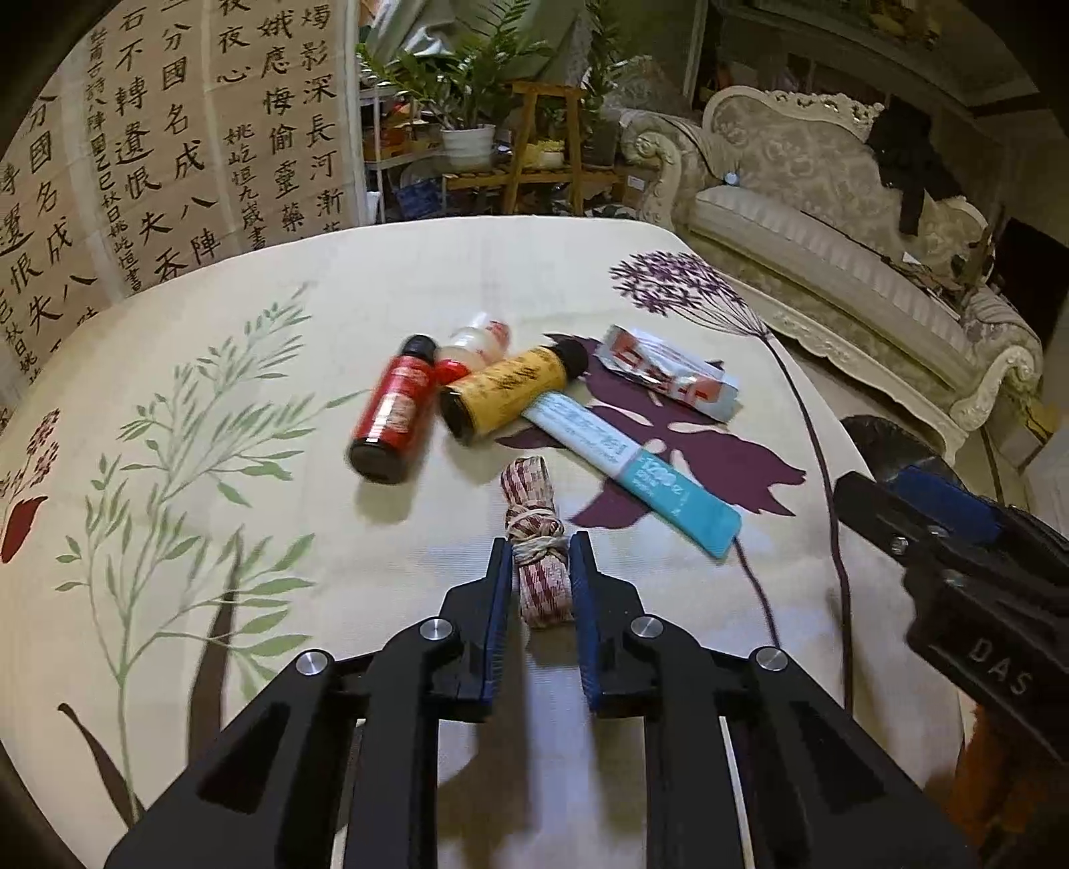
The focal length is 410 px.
Which way should a virtual pan shift the view, left or right, so that the cream floral cloth seen at (333, 281) drifts toward the centre?
Answer:
left
If the image's left-right axis were reversed, which side of the crumpled red-and-white wrapper would the small white bottle seen at (478, 341) be on: right or left?
Answer:
right
Suppose the cream floral cloth seen at (333, 281) moved straight down the image without any sideways drift. Would it end up in the right half of the frame?
Answer:
no
If x-coordinates increased from the right edge toward the left edge, would the yellow bottle seen at (507, 392) have a lower x-coordinate than the crumpled red-and-white wrapper?
Answer:
no
